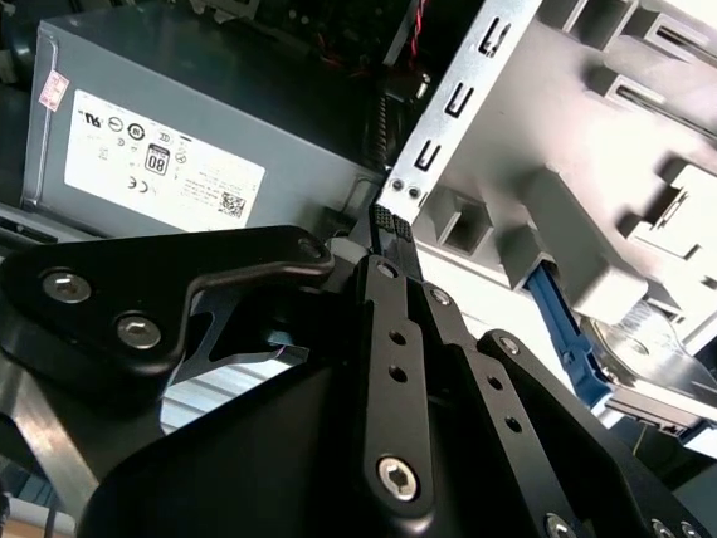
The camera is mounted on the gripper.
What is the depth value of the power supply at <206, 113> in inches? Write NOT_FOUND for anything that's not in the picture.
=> 7.6
